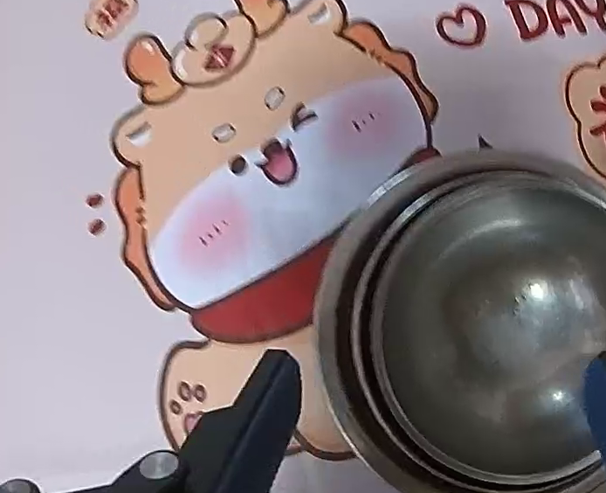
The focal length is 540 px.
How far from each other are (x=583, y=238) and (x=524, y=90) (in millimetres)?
124

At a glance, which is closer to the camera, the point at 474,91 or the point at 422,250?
the point at 422,250

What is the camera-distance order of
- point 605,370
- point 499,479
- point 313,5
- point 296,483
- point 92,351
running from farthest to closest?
point 313,5 > point 92,351 > point 296,483 > point 499,479 > point 605,370

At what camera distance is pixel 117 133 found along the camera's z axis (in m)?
0.284

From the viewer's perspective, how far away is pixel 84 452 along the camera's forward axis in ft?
0.831

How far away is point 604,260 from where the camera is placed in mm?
177

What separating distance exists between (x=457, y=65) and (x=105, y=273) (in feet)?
0.718

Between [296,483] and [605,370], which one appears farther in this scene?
[296,483]

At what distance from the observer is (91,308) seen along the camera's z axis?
0.267 m

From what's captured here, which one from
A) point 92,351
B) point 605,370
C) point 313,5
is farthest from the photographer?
point 313,5

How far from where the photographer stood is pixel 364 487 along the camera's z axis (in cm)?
23.8

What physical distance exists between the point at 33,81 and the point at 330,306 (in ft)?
0.789

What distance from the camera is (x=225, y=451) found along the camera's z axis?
0.092 metres

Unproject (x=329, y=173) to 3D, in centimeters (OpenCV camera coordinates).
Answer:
(1.3, -3.6, 26.8)

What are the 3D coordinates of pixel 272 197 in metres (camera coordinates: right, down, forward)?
(-0.016, -0.024, 0.269)

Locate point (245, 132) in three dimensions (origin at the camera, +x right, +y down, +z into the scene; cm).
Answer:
(-3.1, -5.8, 27.7)

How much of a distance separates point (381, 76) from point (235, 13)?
0.314 feet

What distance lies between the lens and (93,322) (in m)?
0.265

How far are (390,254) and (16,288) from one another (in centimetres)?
21.4

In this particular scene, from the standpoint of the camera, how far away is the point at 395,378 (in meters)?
0.181

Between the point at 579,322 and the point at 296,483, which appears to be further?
the point at 296,483

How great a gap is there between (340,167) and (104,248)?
132 mm

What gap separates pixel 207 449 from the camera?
9.3 cm
